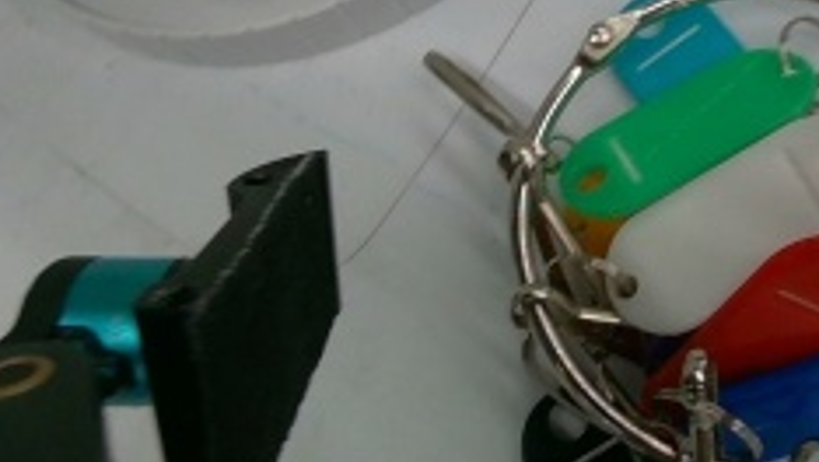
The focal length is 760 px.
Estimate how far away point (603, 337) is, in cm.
12.5
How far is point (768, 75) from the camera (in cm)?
12.9
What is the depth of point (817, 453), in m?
0.116
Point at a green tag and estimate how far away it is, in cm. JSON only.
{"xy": [750, 92], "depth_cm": 12.9}
